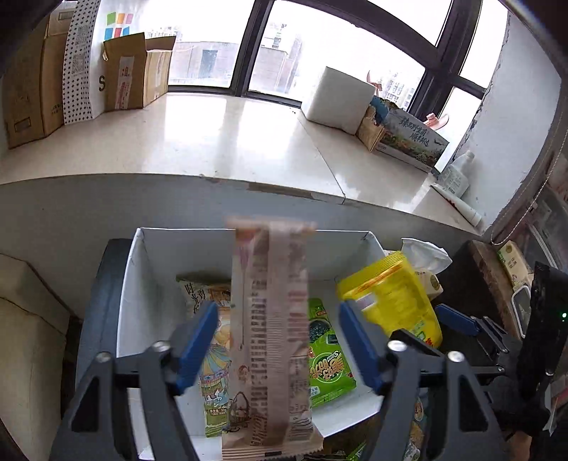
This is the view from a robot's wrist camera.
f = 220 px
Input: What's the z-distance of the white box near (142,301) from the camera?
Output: ~7.4 in
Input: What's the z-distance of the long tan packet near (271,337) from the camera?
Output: ~3.8 in
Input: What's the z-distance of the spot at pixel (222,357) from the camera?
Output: ~7.7 in
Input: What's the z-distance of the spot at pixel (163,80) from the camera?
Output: ~17.5 in
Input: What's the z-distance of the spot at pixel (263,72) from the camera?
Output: ~22.4 in
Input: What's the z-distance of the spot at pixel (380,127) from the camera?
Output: ~18.8 in
